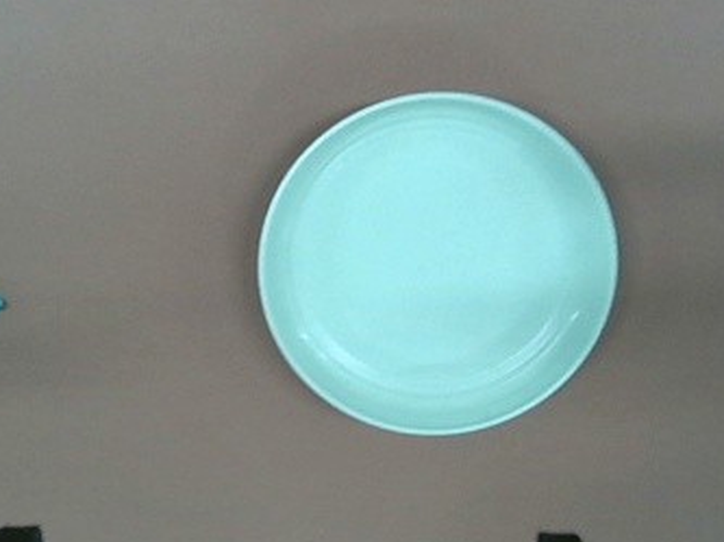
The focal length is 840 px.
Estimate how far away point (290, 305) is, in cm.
48.5
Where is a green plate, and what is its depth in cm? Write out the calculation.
Pixel: (438, 268)
Edges: (259, 264), (616, 264)
Apparent size = 616 − 259 = 357 px
Real size ≈ 19.8 cm
Depth = focal length × real size / apparent size = 840 × 19.8 / 357 = 46.6 cm
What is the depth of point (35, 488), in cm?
53.6
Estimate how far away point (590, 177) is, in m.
0.453
